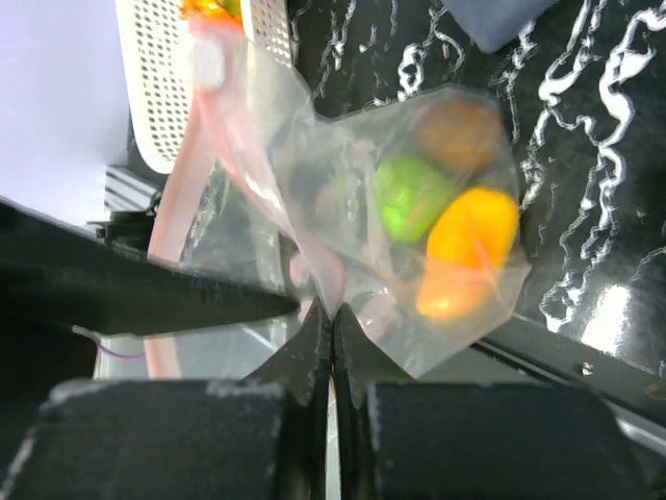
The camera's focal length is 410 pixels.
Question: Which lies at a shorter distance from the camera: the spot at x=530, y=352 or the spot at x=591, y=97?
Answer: The spot at x=591, y=97.

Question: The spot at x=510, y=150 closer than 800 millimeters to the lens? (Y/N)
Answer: Y.

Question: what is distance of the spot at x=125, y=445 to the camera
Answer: 31 millimeters.

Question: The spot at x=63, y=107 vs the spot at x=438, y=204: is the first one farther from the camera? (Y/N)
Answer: Y.

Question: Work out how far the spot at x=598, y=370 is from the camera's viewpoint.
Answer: 313 millimeters.

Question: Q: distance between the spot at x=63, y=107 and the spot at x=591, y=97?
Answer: 764 millimeters.

